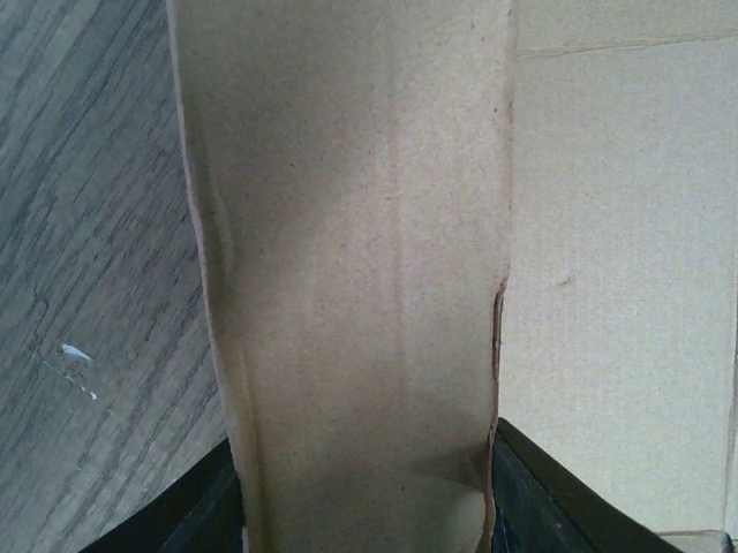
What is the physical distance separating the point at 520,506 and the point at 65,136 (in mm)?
177

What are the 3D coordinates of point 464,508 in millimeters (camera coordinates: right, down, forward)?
(16, 40, 79)

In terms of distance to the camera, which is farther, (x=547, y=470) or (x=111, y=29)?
(x=111, y=29)

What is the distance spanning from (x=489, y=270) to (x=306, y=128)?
3.5 centimetres

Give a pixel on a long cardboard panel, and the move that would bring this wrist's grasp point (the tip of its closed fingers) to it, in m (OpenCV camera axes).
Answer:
(347, 230), offset (-0.004, -0.042, -0.028)

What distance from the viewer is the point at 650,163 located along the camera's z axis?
14.8 centimetres

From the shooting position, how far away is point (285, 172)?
65 mm

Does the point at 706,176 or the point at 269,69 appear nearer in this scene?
the point at 269,69

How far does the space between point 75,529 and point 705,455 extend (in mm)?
240

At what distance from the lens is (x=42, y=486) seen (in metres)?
0.17

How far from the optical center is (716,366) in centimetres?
15.6

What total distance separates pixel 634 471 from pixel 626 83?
0.444 feet

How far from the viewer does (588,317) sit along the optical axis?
0.511ft

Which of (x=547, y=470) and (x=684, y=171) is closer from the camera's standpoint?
(x=547, y=470)

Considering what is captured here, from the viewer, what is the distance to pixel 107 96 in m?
0.15

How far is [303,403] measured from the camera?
0.07m

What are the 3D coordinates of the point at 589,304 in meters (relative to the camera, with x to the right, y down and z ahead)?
(0.075, 0.008, 0.155)

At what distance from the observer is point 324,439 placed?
0.07 meters
